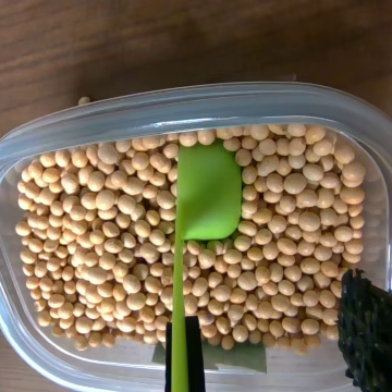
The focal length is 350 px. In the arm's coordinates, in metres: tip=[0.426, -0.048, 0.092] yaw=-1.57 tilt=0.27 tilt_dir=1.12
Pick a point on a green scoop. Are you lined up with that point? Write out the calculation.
Green scoop: at (208, 196)
Spot straight below the gripper: (181, 243)
Offset right in the picture ≈ 0.010 m
Offset up in the picture ≈ 0.021 m
Picture right, in the arm's axes = (cos(yaw), sin(yaw)) = (cos(-1.57), sin(-1.57)) = (0.001, -1.000)
Picture up, in the arm's axes = (-sin(yaw), cos(yaw)) = (1.000, 0.001)
Move = offset right × picture right + offset up × picture up = 0.010 × (0.001, -1.000) + 0.021 × (1.000, 0.001) = (0.021, -0.010) m
Goal = tip + move = (0.426, -0.048) + (0.021, -0.010) = (0.447, -0.058) m
Distance to move = √(0.021² + (-0.010)²) = 0.023 m
Lined up (within 0.02 m)? 0.023 ≥ 0.02, so no
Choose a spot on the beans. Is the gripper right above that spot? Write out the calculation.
Beans: at (99, 240)
Spot straight below the gripper: (181, 243)
Offset right in the picture ≈ -0.033 m
Offset up in the picture ≈ 0.000 m
Picture right, in the arm's axes = (cos(yaw), sin(yaw)) = (cos(-1.57), sin(-1.57)) = (0.001, -1.000)
Picture up, in the arm's axes = (-sin(yaw), cos(yaw)) = (1.000, 0.001)
Move = offset right × picture right + offset up × picture up = -0.033 × (0.001, -1.000) + 0.000 × (1.000, 0.001) = (0.000, 0.033) m
Goal = tip + move = (0.426, -0.048) + (0.000, 0.033) = (0.426, -0.015) m
Distance to move = √(0.000² + 0.033²) = 0.033 m
Lined up (within 0.02 m)? 0.033 ≥ 0.02, so no
